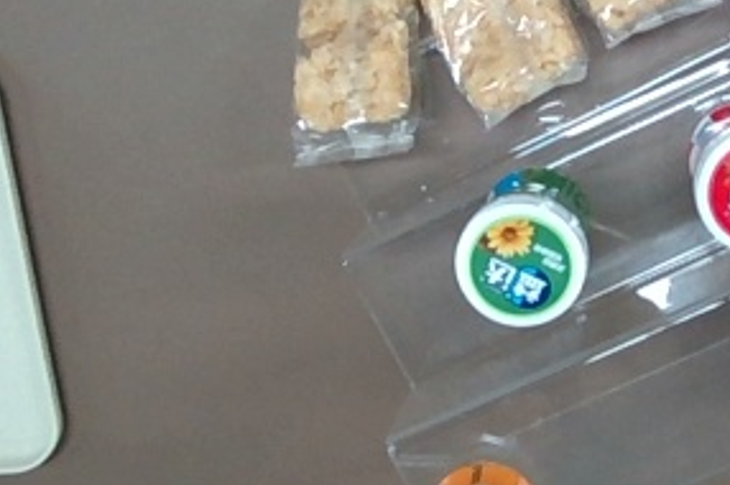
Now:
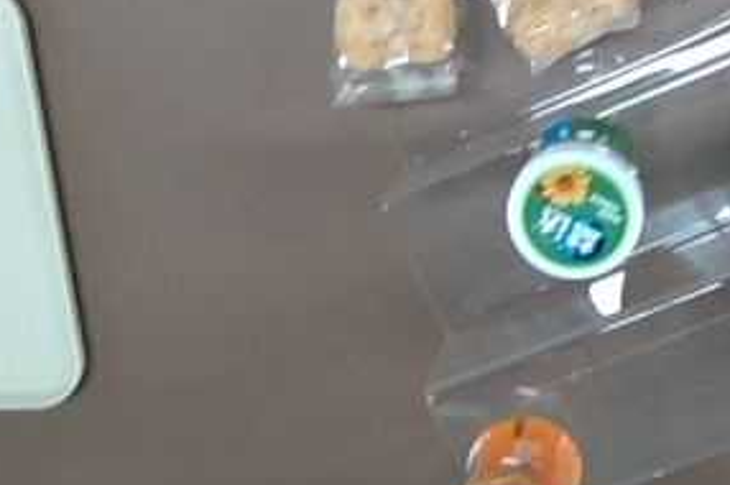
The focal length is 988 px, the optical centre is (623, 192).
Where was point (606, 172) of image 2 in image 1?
[548, 222]
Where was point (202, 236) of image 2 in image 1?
[174, 296]
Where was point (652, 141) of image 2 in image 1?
[603, 189]
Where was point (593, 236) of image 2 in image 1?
[538, 284]
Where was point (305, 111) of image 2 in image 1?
[268, 171]
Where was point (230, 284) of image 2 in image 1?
[203, 343]
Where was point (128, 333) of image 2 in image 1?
[104, 394]
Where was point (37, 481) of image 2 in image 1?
out of view
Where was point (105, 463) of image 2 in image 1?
out of view
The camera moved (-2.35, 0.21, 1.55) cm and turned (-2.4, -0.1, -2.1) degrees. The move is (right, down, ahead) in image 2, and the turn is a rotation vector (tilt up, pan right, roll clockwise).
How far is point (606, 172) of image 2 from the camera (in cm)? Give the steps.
Same point in image 1: (548, 222)
Lens distortion: small
With the camera's turn undone = (548, 222) rotated by (2.4, 0.1, 2.1) degrees = (549, 178)
Parallax in x = 549 − 606 = -57 px
Pixels from centre = 549 − 623 = -74 px
Depth = (focal length × move right − pixels from centre × move ahead) / parallax = (988 × (-2.35) − (-74) × 1.55) / (-57) = (-2321.8 − (-114.7)) / (-57) = -2207.1 / (-57) = 38.7 cm
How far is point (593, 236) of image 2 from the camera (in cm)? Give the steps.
Same point in image 1: (538, 284)
Lens distortion: small
With the camera's turn undone = (538, 284) rotated by (2.4, 0.1, 2.1) degrees = (537, 239)
Parallax in x = 537 − 593 = -56 px
Pixels from centre = 537 − 623 = -86 px
Depth = (focal length × move right − pixels from centre × move ahead) / parallax = (988 × (-2.35) − (-86) × 1.55) / (-56) = (-2321.8 − (-133.3)) / (-56) = -2188.5 / (-56) = 39.1 cm
